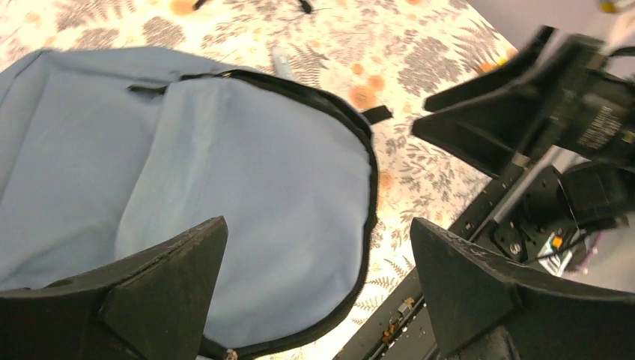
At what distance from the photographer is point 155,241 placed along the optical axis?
0.923 ft

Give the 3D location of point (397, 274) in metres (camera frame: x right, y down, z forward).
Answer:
(0.104, 0.121, 0.429)

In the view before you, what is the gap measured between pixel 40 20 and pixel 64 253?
35.6 cm

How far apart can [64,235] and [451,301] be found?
12.92 inches

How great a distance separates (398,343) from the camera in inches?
15.63

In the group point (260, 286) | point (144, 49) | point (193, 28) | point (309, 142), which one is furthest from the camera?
point (193, 28)

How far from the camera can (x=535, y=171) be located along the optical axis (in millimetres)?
544

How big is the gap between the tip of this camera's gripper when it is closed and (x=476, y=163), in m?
0.16

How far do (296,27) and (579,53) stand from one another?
437 millimetres

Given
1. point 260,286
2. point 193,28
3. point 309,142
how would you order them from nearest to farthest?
1. point 260,286
2. point 309,142
3. point 193,28

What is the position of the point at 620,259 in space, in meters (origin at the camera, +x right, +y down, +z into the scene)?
(0.492, 0.124, 0.521)

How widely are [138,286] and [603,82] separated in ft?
0.98

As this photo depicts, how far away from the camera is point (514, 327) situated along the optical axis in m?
0.07

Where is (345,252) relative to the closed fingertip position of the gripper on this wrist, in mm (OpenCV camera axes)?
(26, 42, 137)

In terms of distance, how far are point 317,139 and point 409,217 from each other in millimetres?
200

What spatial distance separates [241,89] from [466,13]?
54.4 centimetres

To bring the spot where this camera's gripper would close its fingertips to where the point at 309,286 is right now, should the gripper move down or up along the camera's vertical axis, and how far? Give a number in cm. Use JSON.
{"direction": "down", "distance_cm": 7.0}

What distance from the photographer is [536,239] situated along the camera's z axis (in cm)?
48.6

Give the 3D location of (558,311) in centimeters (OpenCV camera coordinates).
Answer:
(4.2, 2.2, 5.5)

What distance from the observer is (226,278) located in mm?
292

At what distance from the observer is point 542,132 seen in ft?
0.73

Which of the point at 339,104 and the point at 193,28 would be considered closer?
the point at 339,104

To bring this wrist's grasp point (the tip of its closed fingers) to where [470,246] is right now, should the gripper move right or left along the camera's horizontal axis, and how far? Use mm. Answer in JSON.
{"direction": "right", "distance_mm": 52}

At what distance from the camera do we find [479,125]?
239mm

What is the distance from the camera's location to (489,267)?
86mm

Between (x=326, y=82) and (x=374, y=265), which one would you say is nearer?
(x=374, y=265)

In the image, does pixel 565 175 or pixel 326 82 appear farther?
pixel 326 82
